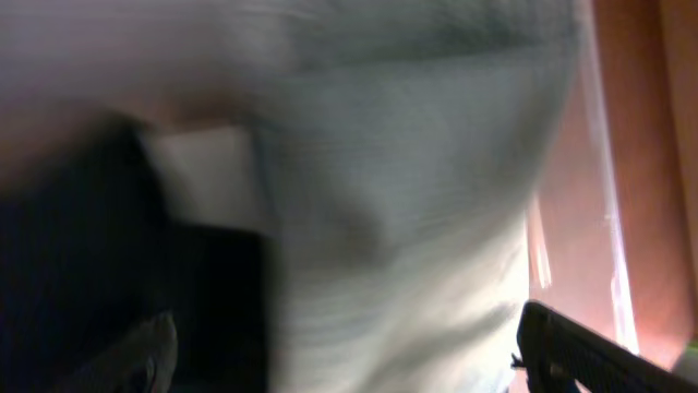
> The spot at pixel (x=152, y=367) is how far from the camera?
It's about 8.4cm away.
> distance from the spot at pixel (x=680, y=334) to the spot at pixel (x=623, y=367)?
I get 75.3cm.
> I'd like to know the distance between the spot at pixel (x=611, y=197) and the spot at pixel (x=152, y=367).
55.5cm
